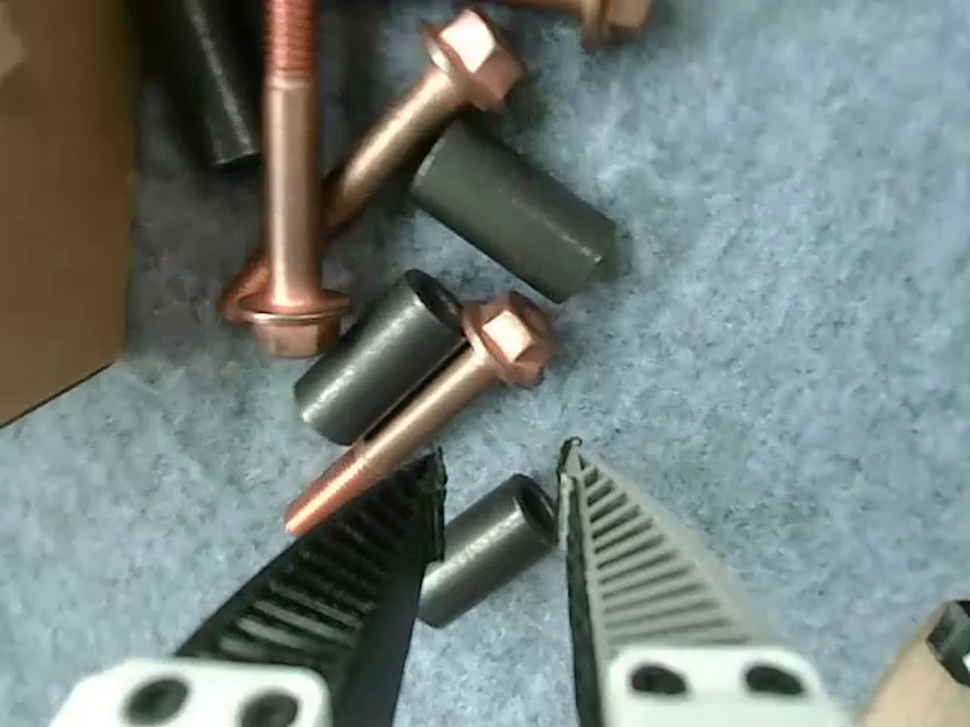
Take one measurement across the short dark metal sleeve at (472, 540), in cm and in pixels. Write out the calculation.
Real span ≈ 1.7 cm
Edges: (455, 517), (504, 584)
Apparent span = √((504 - 455)² + (584 - 517)²) = 83 px
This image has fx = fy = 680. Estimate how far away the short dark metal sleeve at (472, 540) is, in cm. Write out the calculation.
Depth = focal length × real span / apparent span = 680 × 1.7 / 83 = 13.9 cm
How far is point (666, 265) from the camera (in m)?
0.132
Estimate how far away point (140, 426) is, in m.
0.158
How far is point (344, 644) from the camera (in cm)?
8.4
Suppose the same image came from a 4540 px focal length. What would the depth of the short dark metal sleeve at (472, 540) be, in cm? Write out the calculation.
Depth = focal length × real span / apparent span = 4540 × 1.7 / 83 = 93.0 cm
